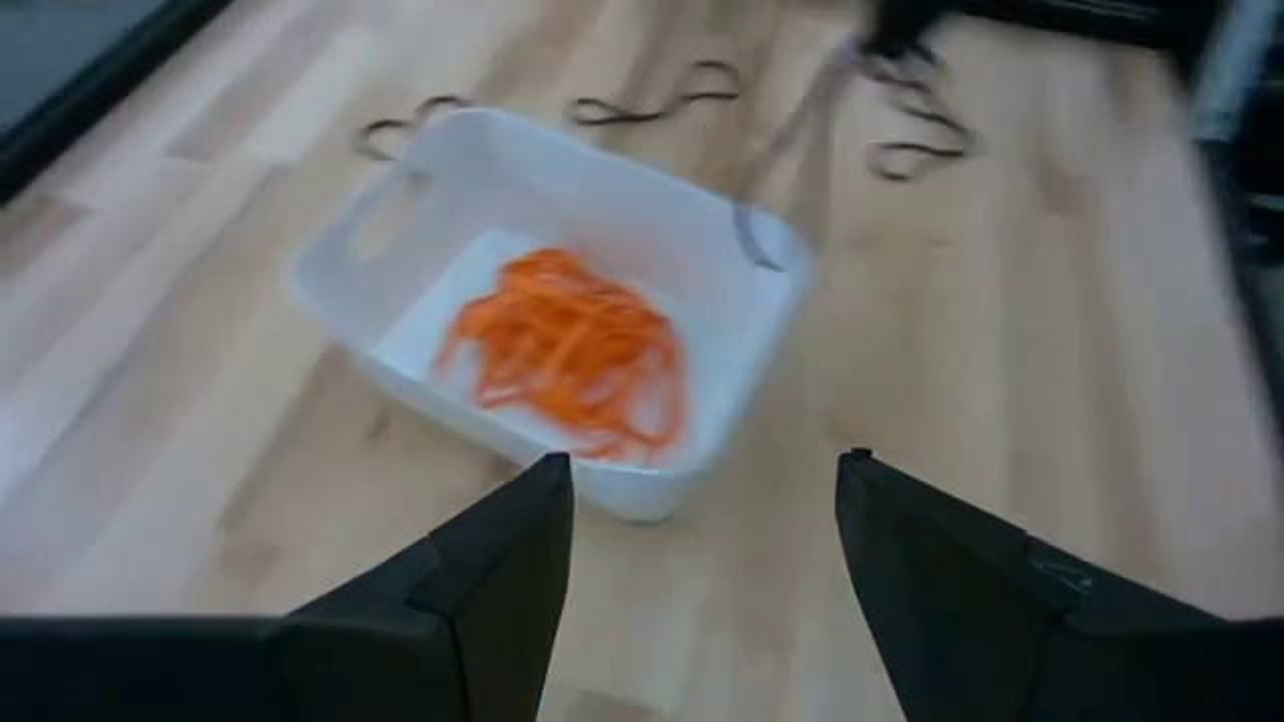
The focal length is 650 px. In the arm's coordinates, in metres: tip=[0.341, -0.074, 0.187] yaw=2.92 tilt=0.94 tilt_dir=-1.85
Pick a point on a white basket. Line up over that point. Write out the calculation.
White basket: pixel (524, 191)
Going straight down, the gripper lands at: (636, 668)
Offset right in the image ~ -0.067 m
Offset up in the image ~ 0.233 m
Image right, in the arm's axes = (cos(yaw), sin(yaw)) = (cos(2.92), sin(2.92)) = (-0.976, 0.220)
Image up, in the arm's axes = (-sin(yaw), cos(yaw)) = (-0.220, -0.976)
Move = offset right * image right + offset up * image up = -0.067 * (-0.976, 0.220) + 0.233 * (-0.220, -0.976) = (0.014, -0.242) m
Goal = tip + move = (0.341, -0.074) + (0.014, -0.242) = (0.355, -0.316) m
Length of the move = sqrt(0.014**2 + (-0.242)**2) = 0.242 m
Lined up before moving (within 0.02 m)? 0.242 >= 0.02, so no
